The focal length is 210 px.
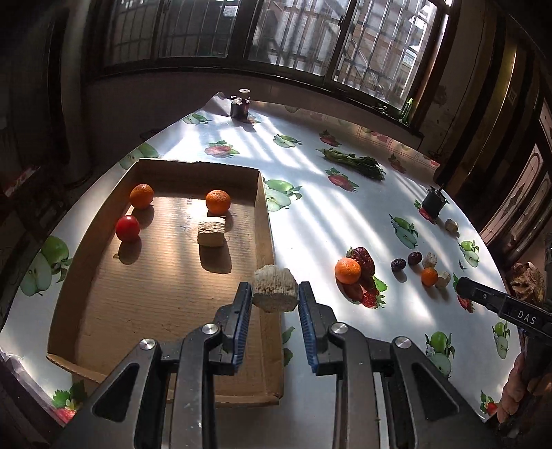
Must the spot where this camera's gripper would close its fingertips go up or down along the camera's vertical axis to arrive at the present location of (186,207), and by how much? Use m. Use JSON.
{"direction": "up", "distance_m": 0.069}

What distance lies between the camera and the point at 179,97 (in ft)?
3.62

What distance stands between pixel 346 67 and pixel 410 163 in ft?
2.93

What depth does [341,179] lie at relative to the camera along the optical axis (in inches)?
17.35

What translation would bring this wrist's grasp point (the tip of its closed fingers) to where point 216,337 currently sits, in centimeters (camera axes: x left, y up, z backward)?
(2.3, -0.6, 5.7)

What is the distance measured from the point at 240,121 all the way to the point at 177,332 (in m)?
0.59

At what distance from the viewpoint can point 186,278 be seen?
203 millimetres

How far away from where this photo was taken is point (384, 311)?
0.755ft

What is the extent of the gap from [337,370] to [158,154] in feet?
1.41

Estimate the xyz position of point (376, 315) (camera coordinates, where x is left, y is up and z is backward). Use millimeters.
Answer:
(-124, -101, -224)

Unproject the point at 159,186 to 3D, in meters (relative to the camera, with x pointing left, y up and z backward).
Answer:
(0.177, 0.071, -0.287)

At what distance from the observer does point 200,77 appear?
1017mm

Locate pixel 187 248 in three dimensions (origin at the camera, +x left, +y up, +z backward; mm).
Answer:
(99, -18, -227)

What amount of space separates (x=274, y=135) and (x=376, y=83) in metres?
1.14

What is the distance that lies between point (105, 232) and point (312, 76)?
1.42 m

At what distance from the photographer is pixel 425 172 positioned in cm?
64.2

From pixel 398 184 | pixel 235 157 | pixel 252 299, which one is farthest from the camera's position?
pixel 398 184

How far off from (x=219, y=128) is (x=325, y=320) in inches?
21.76

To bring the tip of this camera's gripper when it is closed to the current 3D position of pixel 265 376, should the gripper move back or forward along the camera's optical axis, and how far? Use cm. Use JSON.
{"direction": "forward", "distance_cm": 2.4}

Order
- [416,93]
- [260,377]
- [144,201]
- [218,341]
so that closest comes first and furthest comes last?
1. [218,341]
2. [260,377]
3. [144,201]
4. [416,93]

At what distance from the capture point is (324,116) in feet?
2.04

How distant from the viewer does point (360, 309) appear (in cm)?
22.6

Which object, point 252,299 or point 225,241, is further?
point 225,241

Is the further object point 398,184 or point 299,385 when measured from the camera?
point 398,184

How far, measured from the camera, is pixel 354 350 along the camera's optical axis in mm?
64

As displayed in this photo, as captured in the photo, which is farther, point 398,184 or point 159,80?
point 159,80

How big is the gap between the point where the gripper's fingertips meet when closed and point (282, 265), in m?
0.12
